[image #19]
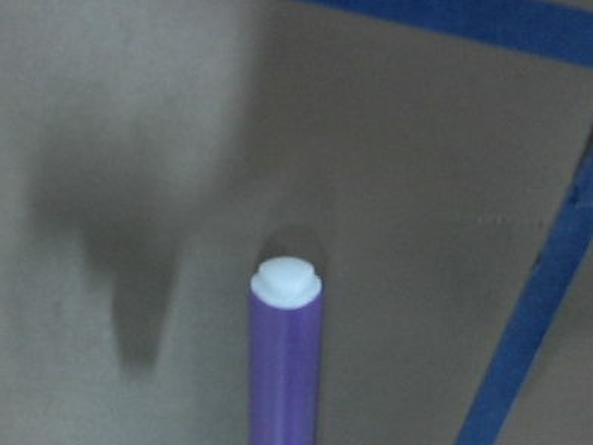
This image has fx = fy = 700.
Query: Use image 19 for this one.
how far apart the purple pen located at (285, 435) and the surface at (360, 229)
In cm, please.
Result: 5.4 centimetres
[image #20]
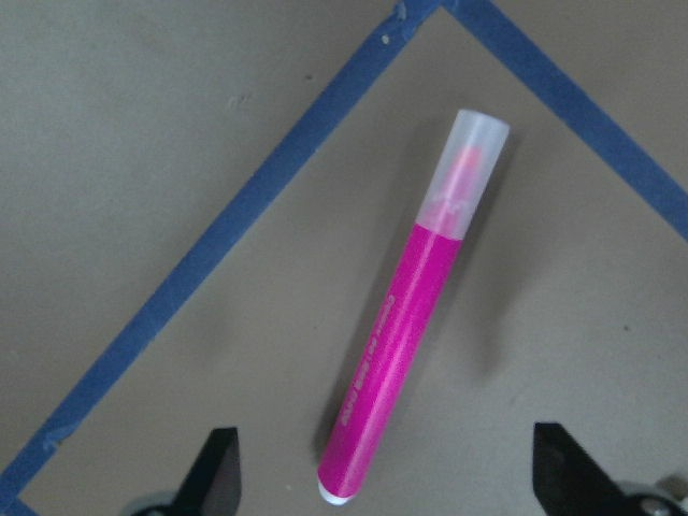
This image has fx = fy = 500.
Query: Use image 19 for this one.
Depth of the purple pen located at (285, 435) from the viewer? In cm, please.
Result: 16.7 centimetres
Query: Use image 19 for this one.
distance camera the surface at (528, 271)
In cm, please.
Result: 16.2 centimetres
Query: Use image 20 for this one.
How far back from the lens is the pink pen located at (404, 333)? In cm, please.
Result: 15.3 centimetres
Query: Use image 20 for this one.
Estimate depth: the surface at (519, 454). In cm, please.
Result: 17.0 centimetres
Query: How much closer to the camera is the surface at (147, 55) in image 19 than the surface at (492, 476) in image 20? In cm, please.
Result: 3.8 centimetres
